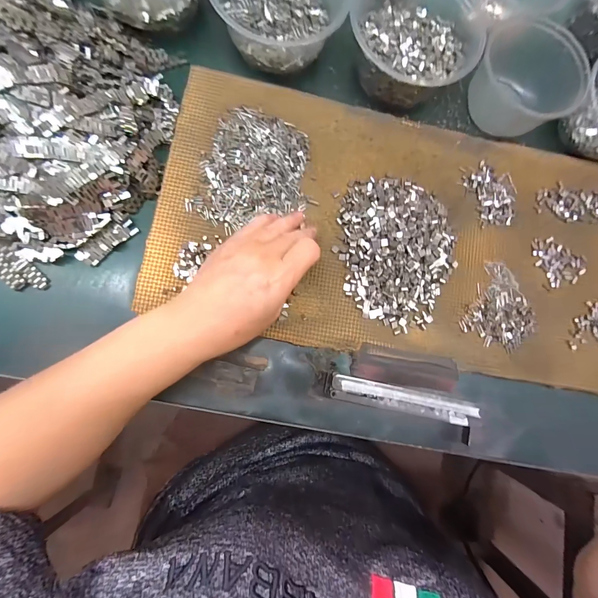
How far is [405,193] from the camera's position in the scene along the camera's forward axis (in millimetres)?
314

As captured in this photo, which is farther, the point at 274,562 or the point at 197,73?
the point at 197,73

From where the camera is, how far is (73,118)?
259mm

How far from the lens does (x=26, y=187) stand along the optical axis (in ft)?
0.860

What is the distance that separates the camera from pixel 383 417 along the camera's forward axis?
303 mm

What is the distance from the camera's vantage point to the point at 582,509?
1.172 ft

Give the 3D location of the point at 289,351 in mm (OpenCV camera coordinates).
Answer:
(-9, 53, 304)

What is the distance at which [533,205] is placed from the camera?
1.112 feet

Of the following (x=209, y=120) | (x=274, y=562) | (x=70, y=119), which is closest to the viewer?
(x=274, y=562)

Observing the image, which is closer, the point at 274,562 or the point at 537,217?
the point at 274,562

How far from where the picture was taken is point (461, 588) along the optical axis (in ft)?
0.612

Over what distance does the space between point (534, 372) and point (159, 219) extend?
41.3 cm

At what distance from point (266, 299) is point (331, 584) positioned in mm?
182

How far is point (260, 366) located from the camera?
0.295 metres

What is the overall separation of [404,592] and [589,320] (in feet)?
1.069

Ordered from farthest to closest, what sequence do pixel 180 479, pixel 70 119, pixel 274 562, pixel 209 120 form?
pixel 180 479 > pixel 209 120 > pixel 70 119 > pixel 274 562

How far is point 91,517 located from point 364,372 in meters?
1.027

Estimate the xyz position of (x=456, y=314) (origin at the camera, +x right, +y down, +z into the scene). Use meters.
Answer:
(0.166, 0.016, 0.316)

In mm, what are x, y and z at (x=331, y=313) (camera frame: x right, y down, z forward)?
(33, 14, 302)

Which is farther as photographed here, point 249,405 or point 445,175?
point 445,175

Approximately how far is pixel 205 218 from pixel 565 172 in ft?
1.346

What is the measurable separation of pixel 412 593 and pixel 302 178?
337 mm

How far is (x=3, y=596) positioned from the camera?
160 mm
